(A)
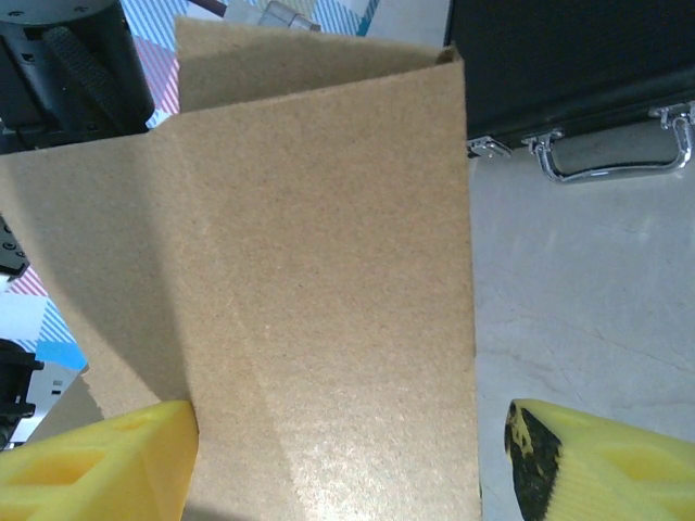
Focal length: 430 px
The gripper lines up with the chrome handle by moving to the right.
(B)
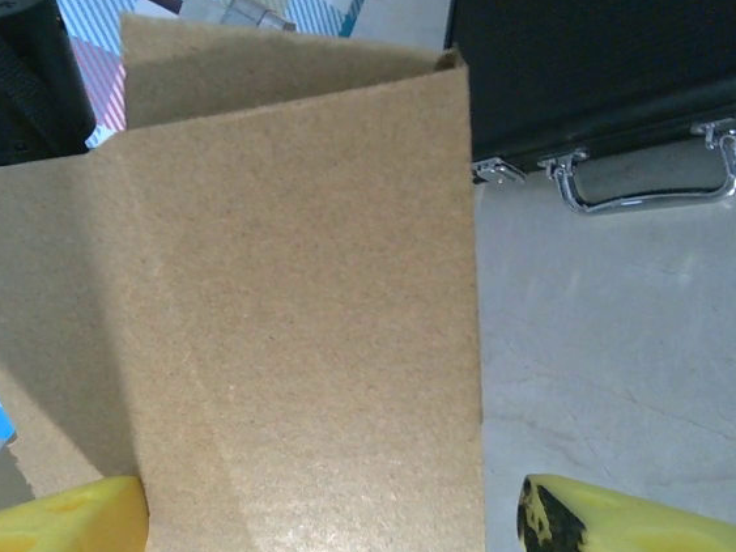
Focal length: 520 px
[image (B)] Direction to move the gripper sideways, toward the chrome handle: right.
